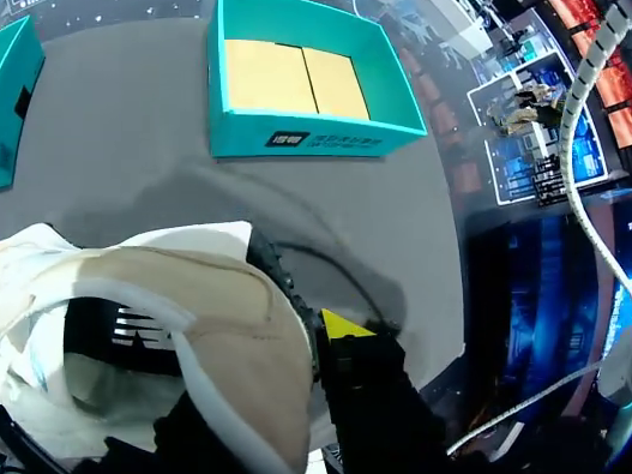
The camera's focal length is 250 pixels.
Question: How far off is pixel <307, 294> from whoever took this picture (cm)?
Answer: 42.8

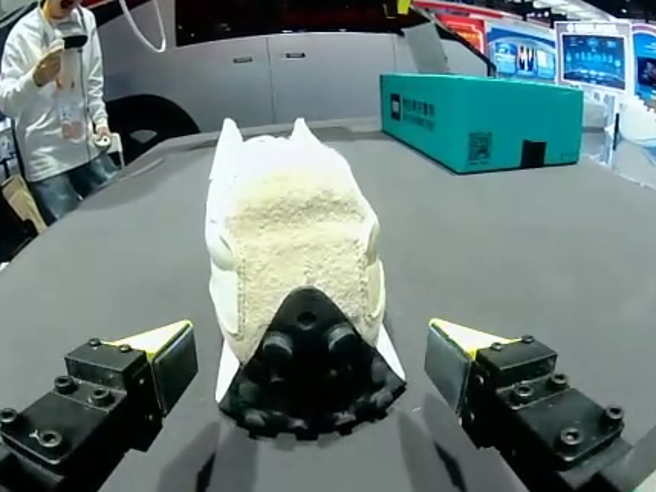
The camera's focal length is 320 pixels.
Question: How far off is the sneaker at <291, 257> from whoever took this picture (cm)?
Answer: 10.1

